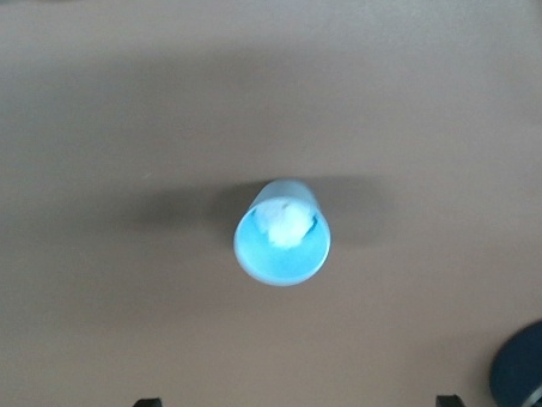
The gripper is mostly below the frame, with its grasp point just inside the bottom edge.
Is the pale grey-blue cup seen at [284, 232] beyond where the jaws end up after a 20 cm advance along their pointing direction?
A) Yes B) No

A

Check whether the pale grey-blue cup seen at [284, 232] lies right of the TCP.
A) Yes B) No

B

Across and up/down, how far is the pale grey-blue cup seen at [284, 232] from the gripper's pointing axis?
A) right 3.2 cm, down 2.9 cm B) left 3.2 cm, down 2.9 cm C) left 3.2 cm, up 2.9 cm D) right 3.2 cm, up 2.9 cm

C

